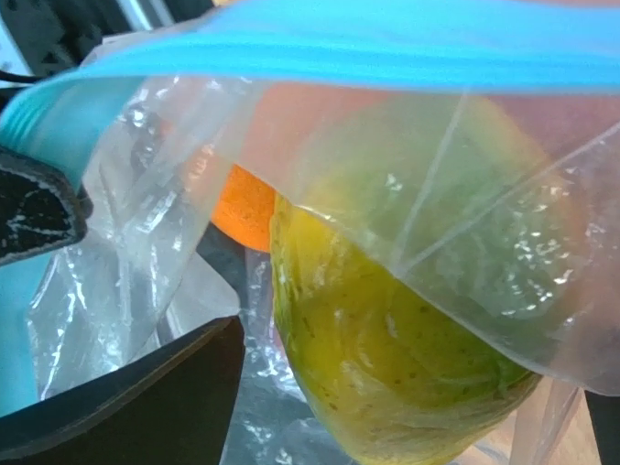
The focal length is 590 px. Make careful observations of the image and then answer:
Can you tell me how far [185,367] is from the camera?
120 mm

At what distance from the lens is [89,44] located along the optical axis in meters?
0.310

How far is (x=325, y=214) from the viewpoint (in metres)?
0.118

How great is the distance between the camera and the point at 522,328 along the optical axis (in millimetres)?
112

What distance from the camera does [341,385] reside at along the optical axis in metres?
0.122

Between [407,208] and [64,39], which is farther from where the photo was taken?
[64,39]

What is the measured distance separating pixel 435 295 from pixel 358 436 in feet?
0.133

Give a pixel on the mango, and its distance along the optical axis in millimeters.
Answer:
(409, 332), 115 millimeters

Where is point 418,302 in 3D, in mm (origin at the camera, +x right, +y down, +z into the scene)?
(22, 14, 114)

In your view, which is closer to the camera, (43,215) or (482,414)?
(43,215)

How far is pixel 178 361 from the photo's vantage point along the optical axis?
0.386ft

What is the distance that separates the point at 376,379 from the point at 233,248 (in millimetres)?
185

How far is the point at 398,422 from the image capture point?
0.401 ft

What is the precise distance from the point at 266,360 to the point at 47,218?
228 millimetres

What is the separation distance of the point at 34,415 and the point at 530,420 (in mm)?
203

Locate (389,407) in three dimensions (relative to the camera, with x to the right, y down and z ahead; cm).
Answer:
(1.7, 3.6, 12.0)

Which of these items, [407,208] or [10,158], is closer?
[10,158]

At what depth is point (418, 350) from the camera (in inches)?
4.53
